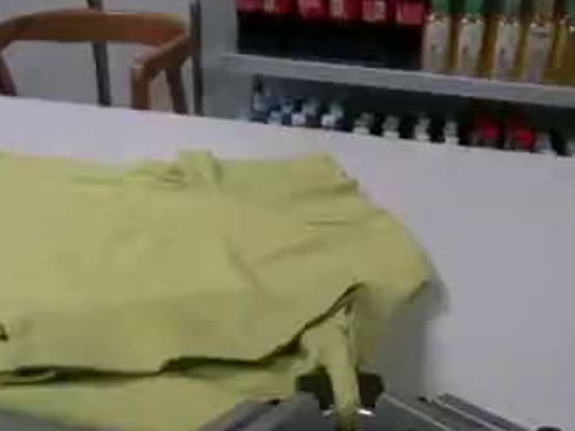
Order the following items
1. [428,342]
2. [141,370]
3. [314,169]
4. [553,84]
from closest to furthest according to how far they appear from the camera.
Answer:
1. [141,370]
2. [428,342]
3. [314,169]
4. [553,84]

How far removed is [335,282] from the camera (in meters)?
0.341

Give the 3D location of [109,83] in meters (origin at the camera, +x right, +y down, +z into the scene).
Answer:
(-0.626, -0.464, 2.144)

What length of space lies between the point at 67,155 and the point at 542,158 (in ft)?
1.542

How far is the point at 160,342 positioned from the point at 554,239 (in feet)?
0.993

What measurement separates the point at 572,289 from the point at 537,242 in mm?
66

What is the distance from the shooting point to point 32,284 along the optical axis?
351 millimetres

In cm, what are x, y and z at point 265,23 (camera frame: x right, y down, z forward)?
(-4.7, -43.9, 138.1)

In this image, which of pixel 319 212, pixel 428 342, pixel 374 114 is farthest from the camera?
pixel 374 114

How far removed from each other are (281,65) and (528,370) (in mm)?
1156

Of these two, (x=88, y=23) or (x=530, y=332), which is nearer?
(x=530, y=332)

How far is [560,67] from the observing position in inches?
48.93

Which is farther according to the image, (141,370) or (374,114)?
(374,114)

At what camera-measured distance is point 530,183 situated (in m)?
0.529

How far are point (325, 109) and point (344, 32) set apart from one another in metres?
0.220

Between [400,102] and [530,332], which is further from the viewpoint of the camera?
[400,102]

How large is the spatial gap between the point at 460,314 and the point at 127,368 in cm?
18.8

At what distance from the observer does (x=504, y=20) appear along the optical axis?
1230 millimetres

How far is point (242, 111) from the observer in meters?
1.533

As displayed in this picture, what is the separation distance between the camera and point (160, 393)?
0.257 m

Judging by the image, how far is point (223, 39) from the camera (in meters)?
1.395

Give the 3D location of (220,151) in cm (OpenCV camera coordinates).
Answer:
(-6.5, -6.1, 58.0)

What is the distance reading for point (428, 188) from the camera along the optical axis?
509 millimetres
